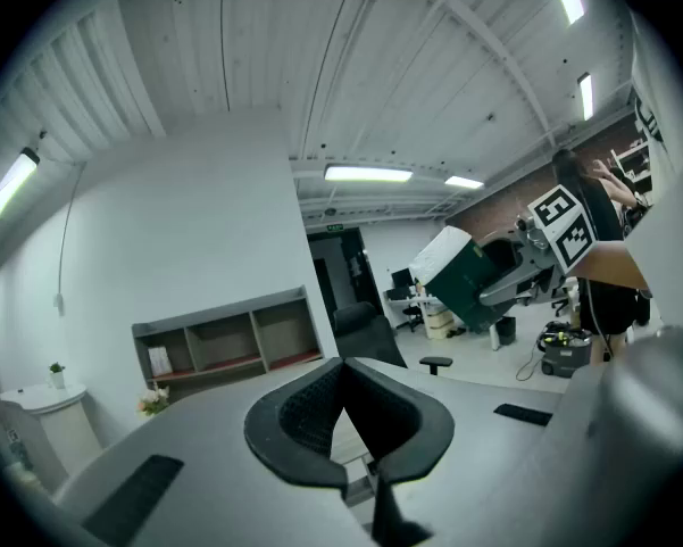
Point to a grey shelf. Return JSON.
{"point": [226, 347]}
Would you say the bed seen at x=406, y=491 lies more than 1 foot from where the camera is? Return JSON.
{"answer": null}
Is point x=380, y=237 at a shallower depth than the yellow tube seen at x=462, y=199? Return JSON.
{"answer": null}
